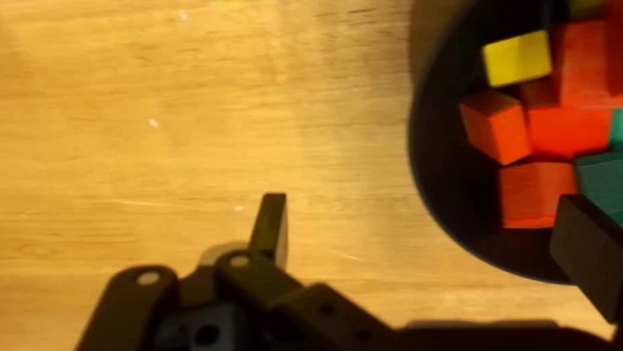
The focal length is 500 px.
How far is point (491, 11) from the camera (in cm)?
23.1
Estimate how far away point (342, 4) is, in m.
0.25
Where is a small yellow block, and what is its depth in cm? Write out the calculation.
Location: (516, 56)
Edges: (513, 37), (522, 81)
Size in the image = √((522 − 513)² + (81 − 37)²) = 45 px
Physical size ≈ 2.0 cm
Depth = focal length × physical size ÷ size in the image = 500 × 2.0 ÷ 45 = 22.2 cm
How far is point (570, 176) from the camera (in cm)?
23.8
